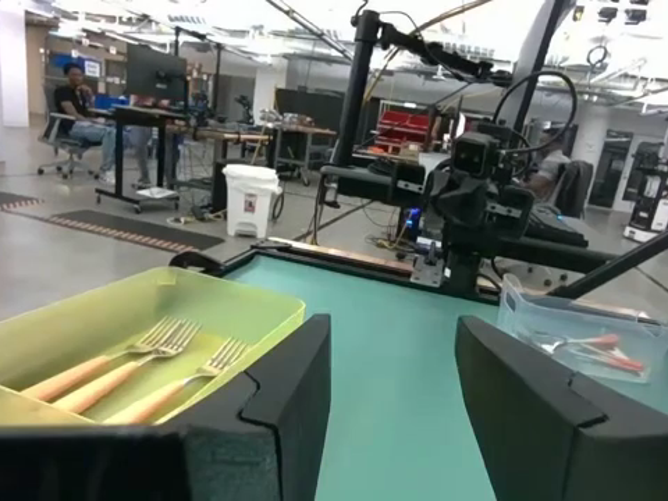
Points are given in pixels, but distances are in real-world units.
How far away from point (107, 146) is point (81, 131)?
329 mm

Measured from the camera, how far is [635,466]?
0.155 ft

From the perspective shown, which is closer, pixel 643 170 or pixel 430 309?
pixel 430 309

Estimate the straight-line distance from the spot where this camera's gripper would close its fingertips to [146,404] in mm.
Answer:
324

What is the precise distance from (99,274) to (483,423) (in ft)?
10.57

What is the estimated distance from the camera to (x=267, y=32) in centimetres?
539.4

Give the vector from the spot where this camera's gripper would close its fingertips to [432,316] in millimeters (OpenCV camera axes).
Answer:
(128, 76, 541)

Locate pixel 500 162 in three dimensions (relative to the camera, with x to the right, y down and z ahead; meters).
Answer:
(0.228, -0.121, 0.608)

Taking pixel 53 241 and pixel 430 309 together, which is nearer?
pixel 430 309

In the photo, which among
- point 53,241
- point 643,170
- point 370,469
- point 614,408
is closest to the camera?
point 614,408

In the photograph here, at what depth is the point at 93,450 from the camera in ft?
0.12

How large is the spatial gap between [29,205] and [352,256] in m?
4.29

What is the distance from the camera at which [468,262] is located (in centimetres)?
73.7

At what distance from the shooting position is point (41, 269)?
289.6 cm

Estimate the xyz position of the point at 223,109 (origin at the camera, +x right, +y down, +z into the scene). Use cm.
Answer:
(-131.3, -168.1, 543.5)

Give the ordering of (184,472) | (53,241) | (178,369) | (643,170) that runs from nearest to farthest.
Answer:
(184,472) → (178,369) → (53,241) → (643,170)

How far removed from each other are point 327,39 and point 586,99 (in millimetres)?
3142

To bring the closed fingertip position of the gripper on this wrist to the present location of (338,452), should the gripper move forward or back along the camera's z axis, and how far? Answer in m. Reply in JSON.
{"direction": "forward", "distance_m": 0.248}

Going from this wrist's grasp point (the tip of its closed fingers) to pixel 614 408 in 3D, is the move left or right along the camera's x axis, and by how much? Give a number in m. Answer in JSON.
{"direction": "right", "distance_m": 0.024}

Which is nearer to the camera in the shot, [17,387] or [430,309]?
[17,387]

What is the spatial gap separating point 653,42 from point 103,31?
6151mm

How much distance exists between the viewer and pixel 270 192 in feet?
13.20

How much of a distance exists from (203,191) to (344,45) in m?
2.45

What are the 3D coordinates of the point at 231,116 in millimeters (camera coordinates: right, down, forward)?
(-1217, -1603, 5452)

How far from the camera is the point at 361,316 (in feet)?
2.03

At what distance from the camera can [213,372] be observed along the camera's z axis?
17.40 inches

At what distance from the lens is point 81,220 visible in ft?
12.90
